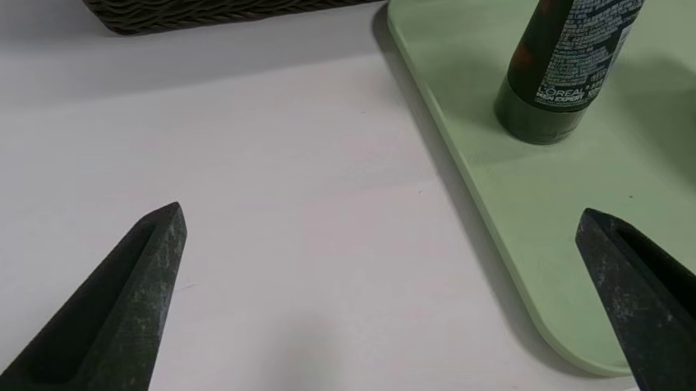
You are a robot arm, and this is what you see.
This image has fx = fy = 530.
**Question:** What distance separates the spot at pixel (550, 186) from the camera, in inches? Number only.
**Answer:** 11.1

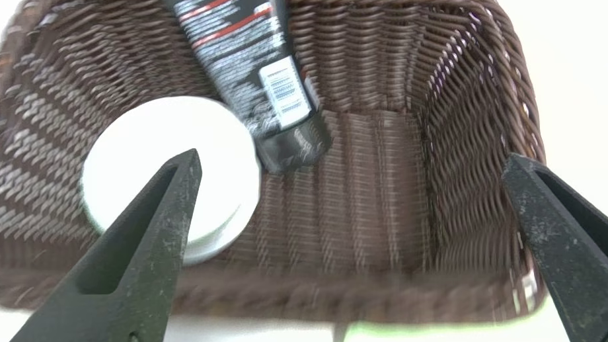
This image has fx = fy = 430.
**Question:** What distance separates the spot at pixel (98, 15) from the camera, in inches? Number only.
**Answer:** 11.1

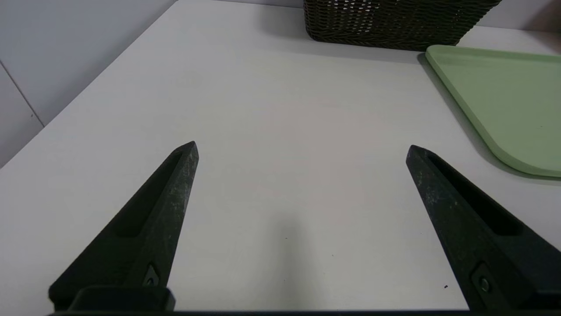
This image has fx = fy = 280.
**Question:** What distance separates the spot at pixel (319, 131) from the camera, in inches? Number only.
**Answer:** 11.1

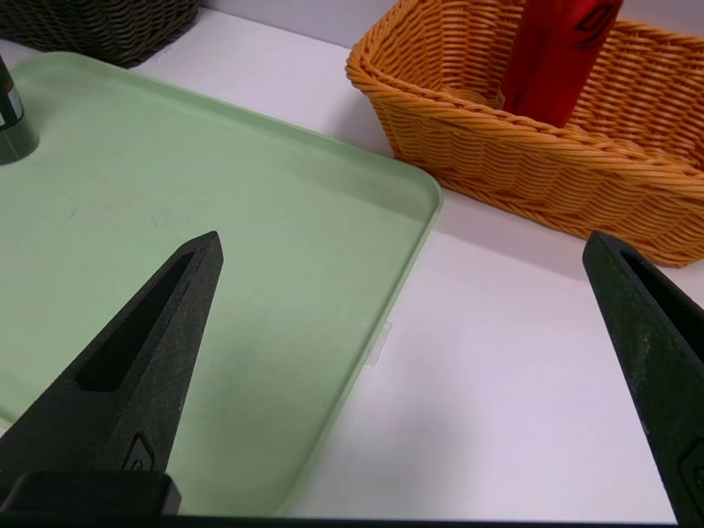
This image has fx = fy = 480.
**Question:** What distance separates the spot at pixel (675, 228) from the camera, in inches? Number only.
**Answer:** 11.0

